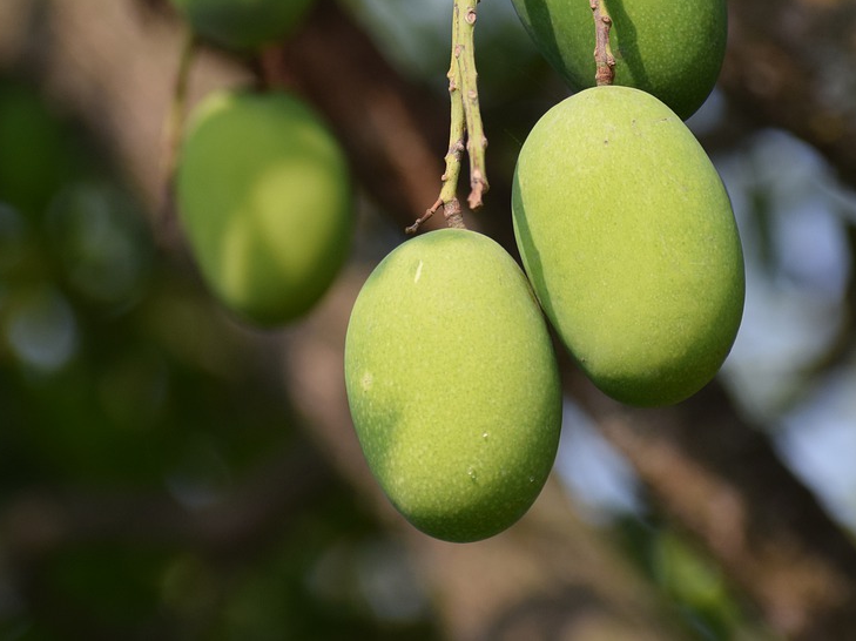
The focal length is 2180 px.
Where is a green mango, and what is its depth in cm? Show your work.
Pixel: (628, 244)
Endpoints: (582, 90), (679, 400)
Size in pixels = √((679 − 582)² + (400 − 90)²) = 325 px
Physical size ≈ 9.9 cm
Depth = focal length × physical size / size in pixels = 2180 × 9.9 / 325 = 66.4 cm
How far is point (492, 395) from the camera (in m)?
0.661
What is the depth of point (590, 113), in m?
0.665
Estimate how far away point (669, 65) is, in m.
0.712
